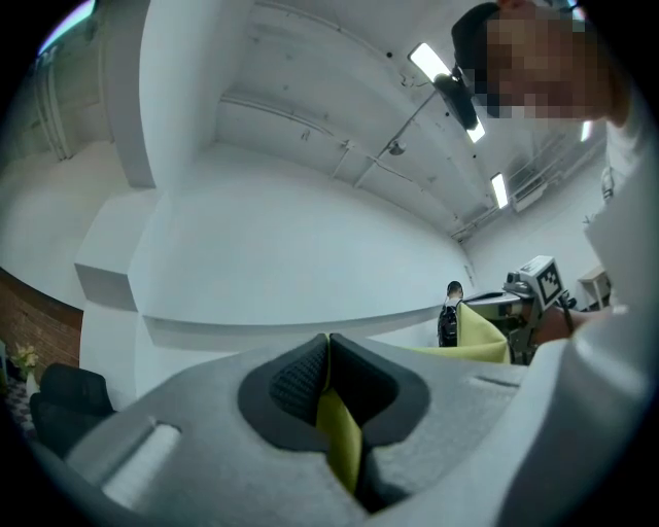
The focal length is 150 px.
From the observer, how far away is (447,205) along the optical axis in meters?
2.524

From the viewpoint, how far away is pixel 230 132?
3.395 ft

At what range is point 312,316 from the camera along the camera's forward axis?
83.7 cm

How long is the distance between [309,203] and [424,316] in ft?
5.629

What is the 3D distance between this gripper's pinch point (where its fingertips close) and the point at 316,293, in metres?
0.821

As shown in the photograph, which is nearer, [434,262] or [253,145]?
[253,145]

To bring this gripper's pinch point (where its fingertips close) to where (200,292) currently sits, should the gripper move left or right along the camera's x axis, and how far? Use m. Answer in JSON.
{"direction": "left", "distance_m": 0.626}

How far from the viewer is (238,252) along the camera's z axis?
793 mm

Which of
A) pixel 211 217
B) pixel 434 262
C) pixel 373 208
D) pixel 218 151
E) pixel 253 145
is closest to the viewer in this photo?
pixel 211 217

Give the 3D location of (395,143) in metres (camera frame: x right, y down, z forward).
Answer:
(0.626, -1.124, 1.201)

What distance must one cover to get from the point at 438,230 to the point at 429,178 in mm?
1304

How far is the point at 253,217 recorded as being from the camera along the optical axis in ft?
3.074

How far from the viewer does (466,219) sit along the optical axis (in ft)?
9.751

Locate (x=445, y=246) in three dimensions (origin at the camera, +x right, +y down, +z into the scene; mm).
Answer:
(2262, -303, 2639)

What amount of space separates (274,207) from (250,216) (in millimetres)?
198

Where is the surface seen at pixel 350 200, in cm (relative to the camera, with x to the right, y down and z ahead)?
(22.2, -66.1, 159.0)

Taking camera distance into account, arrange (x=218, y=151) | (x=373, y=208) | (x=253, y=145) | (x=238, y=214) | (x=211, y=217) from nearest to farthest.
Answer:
(x=211, y=217), (x=238, y=214), (x=218, y=151), (x=253, y=145), (x=373, y=208)

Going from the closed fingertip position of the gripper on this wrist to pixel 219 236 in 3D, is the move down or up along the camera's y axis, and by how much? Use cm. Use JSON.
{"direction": "up", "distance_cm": 20.0}

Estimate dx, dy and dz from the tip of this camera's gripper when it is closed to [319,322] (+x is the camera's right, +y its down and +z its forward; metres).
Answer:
(-0.065, 0.291, 0.735)

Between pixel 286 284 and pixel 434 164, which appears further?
pixel 434 164

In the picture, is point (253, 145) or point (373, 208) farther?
point (373, 208)

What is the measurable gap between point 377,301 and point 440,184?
236.9 cm

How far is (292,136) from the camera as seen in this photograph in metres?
1.209

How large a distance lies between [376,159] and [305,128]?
2.560ft

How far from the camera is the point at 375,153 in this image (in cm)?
151.5

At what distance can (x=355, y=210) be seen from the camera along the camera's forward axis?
154.3 cm

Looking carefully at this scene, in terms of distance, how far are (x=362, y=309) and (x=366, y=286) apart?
182 millimetres
